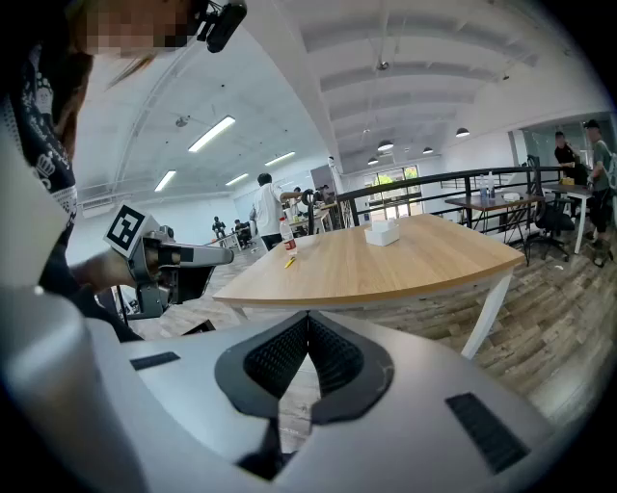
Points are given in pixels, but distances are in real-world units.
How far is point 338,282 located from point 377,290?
0.128m

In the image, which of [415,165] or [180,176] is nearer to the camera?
[180,176]

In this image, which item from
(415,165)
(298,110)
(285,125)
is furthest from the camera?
(415,165)

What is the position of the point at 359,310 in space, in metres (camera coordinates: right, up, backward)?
(0.436, -0.589, -1.163)

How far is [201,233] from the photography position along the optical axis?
180.63 inches

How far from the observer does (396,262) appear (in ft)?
1.499

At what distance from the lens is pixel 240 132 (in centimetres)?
325.0

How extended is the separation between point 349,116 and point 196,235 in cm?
624.4

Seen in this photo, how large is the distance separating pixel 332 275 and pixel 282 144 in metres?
5.343

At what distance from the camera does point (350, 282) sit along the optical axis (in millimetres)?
434

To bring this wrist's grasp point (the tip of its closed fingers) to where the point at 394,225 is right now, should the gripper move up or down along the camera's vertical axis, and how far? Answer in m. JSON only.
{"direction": "up", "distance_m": 0.132}

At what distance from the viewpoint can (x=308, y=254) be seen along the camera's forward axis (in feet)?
2.531

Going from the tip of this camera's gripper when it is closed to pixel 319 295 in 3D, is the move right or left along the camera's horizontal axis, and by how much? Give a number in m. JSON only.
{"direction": "right", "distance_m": 0.039}

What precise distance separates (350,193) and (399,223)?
2.442 ft

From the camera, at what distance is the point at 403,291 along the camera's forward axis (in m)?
0.327

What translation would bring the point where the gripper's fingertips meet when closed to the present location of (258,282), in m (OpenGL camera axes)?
(-0.211, -0.120, -0.497)

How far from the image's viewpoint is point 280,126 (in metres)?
3.514

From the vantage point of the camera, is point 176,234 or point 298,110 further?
point 176,234

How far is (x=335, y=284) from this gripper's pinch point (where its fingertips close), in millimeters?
362

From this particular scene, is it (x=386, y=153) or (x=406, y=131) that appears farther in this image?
(x=386, y=153)

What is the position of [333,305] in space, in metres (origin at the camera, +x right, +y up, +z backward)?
(0.070, -0.181, -0.397)

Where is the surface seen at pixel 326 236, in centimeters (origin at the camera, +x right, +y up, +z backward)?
(12.3, 4.6, -102.1)

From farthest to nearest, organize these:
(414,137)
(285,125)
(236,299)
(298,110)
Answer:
(414,137)
(285,125)
(298,110)
(236,299)

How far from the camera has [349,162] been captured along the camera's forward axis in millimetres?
5610

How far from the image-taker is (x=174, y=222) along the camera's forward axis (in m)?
3.786

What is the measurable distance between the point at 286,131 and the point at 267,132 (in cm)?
59.1

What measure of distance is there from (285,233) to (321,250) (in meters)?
0.220
